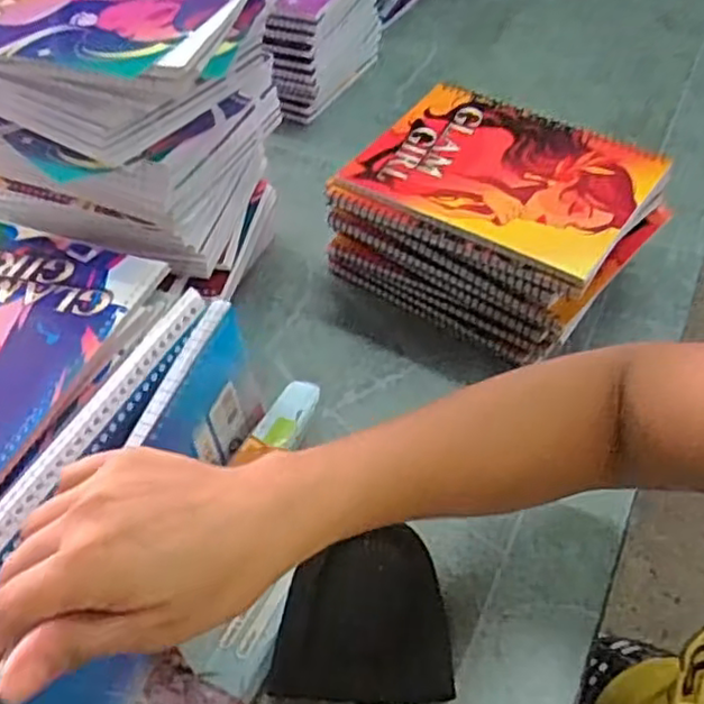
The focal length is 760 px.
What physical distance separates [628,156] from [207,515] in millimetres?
447

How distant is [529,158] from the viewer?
580mm

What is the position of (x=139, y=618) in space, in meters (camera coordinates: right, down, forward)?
(-0.075, 0.095, 0.268)

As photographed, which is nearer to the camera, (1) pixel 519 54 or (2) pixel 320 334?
(2) pixel 320 334

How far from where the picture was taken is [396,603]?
428 mm

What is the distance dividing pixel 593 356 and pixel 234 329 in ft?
0.979

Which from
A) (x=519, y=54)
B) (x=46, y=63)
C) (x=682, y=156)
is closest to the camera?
(x=46, y=63)

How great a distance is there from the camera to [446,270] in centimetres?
55.9

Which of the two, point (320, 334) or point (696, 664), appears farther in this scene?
point (320, 334)

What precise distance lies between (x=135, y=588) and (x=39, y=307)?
26.6cm

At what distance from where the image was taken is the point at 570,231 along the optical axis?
0.525 metres

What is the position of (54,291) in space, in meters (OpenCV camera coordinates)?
(-0.190, -0.039, 0.479)

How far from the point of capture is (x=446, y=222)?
0.527 metres

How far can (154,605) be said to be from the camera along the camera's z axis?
26.4 cm

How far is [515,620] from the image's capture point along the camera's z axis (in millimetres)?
462

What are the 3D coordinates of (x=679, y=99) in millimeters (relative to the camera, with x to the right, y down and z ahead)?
(358, -276, 839)

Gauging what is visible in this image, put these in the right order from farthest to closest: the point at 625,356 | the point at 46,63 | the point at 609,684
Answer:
the point at 609,684, the point at 46,63, the point at 625,356

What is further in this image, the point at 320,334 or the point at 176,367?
the point at 320,334

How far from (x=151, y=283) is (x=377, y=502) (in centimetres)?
24.0

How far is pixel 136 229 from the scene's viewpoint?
53.3cm

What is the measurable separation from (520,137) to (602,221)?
0.108 meters

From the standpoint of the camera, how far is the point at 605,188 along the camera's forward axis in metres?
0.549

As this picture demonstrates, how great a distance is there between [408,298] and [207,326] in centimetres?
27.0
